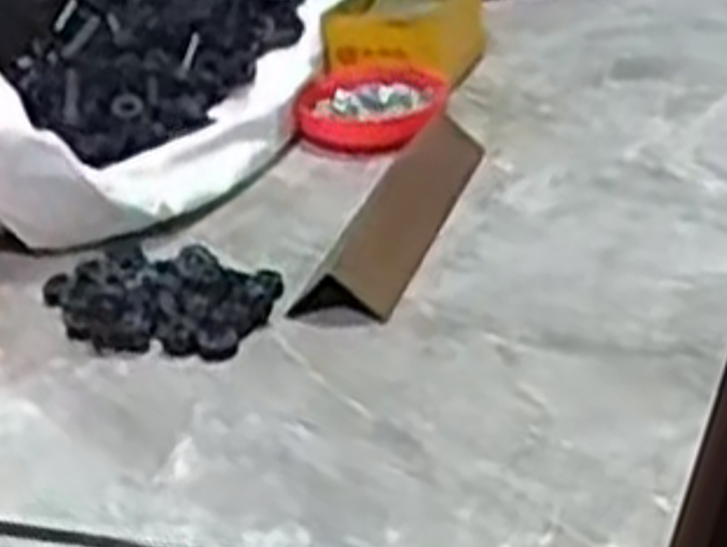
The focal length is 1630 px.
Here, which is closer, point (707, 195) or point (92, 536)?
point (92, 536)

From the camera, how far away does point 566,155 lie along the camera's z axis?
3.089 feet

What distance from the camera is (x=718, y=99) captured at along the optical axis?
0.99m

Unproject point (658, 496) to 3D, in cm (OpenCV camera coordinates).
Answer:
(11.4, 8.7, 63.1)

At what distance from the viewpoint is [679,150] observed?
35.81 inches

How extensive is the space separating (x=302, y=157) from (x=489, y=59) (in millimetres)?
161

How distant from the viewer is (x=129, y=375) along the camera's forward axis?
0.74 m

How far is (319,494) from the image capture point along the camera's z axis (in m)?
0.65

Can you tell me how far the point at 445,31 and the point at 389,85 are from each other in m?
0.05

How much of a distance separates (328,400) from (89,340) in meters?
0.13

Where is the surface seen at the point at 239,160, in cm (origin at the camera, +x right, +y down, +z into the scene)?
(-7.0, -6.4, 92.2)

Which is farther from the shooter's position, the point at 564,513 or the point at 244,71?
the point at 244,71

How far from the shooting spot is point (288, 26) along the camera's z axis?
1011mm

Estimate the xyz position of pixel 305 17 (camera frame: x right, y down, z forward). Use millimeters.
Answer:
(-37, -161, 1034)

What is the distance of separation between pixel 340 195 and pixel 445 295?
0.460 feet

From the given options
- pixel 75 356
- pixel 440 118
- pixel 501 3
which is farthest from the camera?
pixel 501 3

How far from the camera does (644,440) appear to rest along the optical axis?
2.176ft

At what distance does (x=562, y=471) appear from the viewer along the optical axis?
64.5 centimetres

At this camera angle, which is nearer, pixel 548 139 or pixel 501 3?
pixel 548 139

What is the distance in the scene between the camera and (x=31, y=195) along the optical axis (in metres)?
0.84

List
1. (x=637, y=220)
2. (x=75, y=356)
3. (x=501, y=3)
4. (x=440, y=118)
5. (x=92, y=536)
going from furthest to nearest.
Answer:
(x=501, y=3) → (x=440, y=118) → (x=637, y=220) → (x=75, y=356) → (x=92, y=536)

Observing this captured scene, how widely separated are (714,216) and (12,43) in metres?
0.42

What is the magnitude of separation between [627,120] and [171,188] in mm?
278
